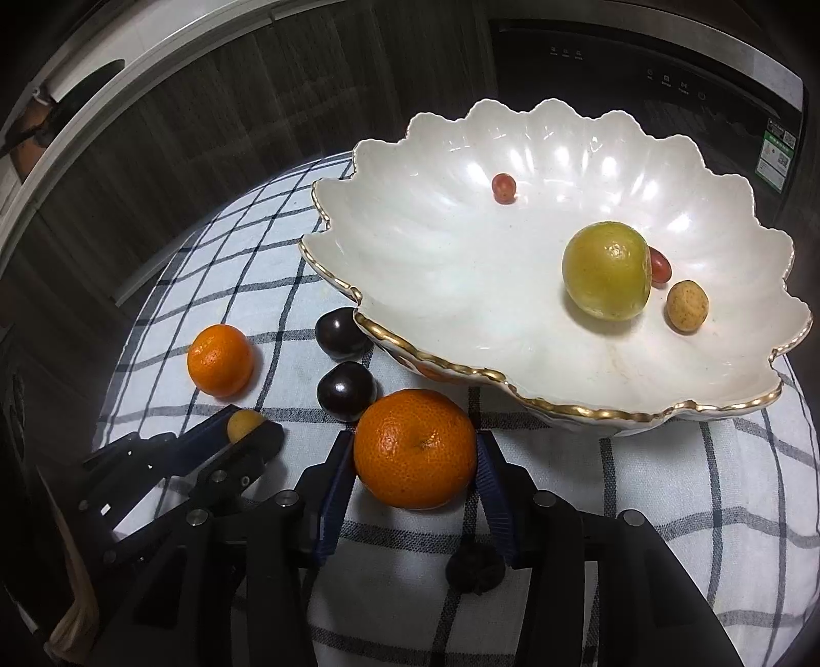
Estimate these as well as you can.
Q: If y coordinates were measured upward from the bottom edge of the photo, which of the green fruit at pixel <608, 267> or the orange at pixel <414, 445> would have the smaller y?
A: the orange
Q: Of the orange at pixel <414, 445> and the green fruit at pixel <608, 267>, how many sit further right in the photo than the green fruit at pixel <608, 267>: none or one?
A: none
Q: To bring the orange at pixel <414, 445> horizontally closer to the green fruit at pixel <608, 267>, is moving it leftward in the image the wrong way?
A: yes
